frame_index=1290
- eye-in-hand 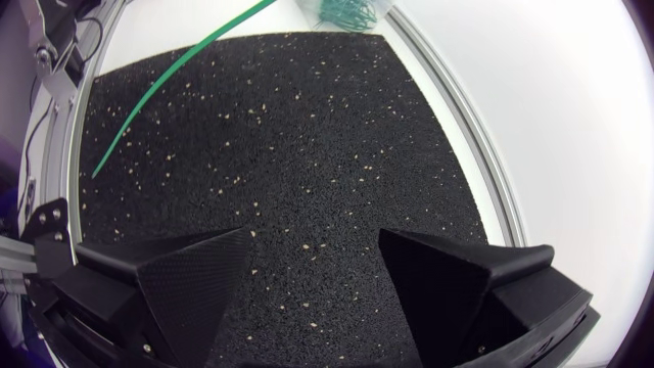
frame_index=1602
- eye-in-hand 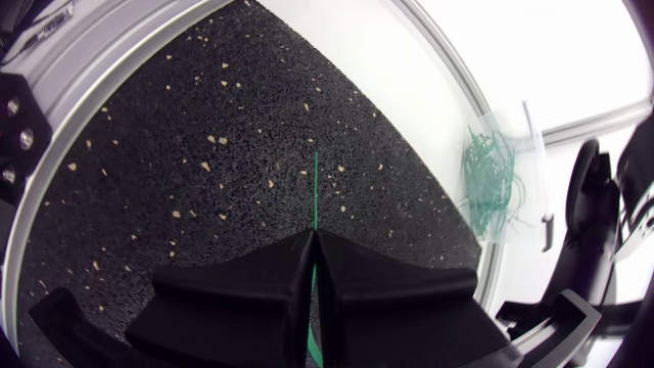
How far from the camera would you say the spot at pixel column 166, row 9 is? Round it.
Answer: 12 centimetres
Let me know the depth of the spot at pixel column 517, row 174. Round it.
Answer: 26 centimetres
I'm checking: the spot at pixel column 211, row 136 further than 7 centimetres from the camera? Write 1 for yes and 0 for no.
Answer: 1
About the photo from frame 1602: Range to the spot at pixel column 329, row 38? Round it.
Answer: 25 centimetres
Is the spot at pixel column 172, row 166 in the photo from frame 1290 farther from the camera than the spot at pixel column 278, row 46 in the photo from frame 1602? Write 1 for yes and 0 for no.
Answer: 1
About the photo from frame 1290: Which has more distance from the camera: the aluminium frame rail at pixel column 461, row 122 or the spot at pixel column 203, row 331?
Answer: the aluminium frame rail at pixel column 461, row 122
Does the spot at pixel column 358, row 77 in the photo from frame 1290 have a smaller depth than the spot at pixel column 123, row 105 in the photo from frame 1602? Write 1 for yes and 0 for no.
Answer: 0
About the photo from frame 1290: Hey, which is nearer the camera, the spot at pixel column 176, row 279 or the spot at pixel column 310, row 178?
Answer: the spot at pixel column 176, row 279
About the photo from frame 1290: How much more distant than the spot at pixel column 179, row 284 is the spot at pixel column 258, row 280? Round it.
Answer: 17 centimetres
